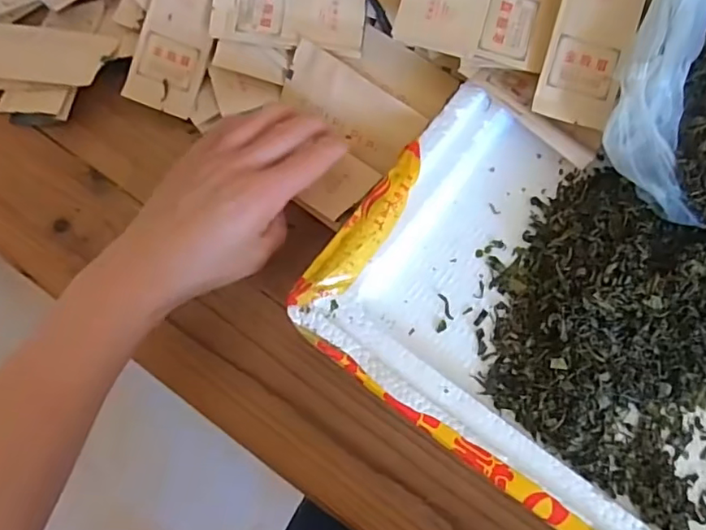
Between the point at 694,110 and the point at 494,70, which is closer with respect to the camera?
the point at 694,110

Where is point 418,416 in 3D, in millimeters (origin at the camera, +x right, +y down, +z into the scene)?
(40, 88, 314)

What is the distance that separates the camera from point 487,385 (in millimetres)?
339

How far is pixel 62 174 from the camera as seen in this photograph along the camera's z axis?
433 mm

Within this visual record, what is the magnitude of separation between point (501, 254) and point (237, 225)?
172 mm

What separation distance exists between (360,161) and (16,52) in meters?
0.277

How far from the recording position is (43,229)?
424 millimetres

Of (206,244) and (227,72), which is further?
(227,72)

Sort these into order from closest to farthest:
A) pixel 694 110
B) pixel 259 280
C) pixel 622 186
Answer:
pixel 694 110 < pixel 622 186 < pixel 259 280

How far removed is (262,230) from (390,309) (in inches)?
3.76

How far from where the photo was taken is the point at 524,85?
14.43 inches

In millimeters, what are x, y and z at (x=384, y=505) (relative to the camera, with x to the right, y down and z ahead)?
(23, 155, 351)

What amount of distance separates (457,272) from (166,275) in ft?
0.585

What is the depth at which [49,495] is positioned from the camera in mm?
309

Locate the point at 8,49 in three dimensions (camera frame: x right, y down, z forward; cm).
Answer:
(-25.4, -16.2, 45.5)

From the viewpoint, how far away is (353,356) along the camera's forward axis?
32.6 cm

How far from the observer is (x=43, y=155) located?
17.25 inches

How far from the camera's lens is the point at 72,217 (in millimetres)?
427

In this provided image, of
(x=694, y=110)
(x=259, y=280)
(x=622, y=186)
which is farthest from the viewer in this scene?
(x=259, y=280)

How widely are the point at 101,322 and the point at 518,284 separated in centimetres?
24.4

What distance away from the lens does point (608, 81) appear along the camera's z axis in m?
0.333

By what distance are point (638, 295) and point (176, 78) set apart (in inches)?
14.25

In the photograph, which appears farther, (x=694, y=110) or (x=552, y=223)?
(x=552, y=223)
